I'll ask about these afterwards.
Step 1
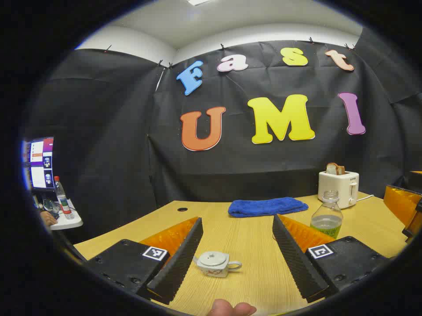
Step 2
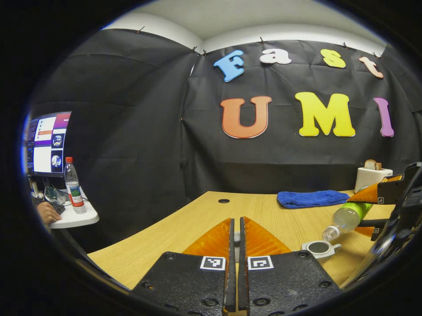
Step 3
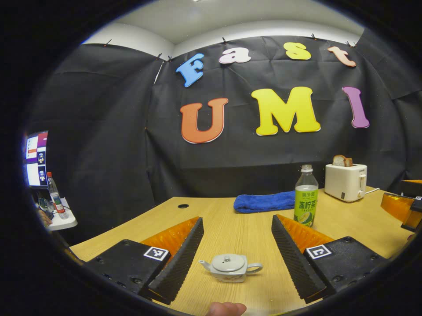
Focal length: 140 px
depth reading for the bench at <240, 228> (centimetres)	37.7
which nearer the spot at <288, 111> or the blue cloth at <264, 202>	blue cloth at <264, 202>
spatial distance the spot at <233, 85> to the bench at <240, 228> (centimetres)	86.7
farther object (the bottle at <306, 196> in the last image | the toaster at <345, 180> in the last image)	toaster
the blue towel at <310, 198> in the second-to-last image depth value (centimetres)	47.6
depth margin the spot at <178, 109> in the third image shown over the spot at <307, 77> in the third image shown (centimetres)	36.4
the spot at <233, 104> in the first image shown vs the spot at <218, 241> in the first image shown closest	spot at <218, 241> in the first image shown
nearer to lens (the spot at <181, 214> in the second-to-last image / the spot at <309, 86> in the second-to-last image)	spot at <181, 214> in the second-to-last image
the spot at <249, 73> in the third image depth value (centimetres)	72.1
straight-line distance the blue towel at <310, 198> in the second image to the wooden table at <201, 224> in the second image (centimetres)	47.5
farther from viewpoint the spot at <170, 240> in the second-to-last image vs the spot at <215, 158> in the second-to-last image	spot at <215, 158> in the second-to-last image
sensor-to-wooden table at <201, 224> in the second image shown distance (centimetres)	40.6
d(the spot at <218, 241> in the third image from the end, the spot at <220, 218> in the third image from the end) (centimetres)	17.7
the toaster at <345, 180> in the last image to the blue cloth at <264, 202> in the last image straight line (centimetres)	35.5
